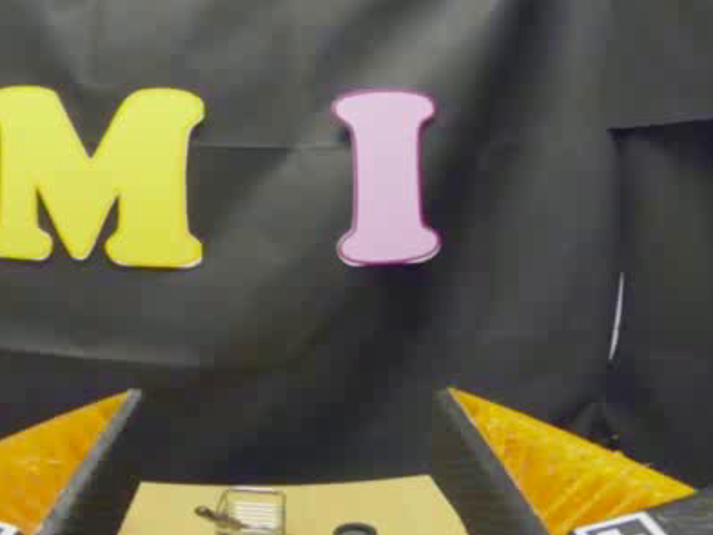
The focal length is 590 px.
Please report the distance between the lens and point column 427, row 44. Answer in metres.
0.873 metres

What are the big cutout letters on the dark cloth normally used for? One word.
Decoration

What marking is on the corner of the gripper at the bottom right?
There's part of a black and white square marker, like a printed tag.

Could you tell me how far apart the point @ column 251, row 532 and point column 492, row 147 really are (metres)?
0.747 metres

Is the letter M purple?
No, the M is yellow.

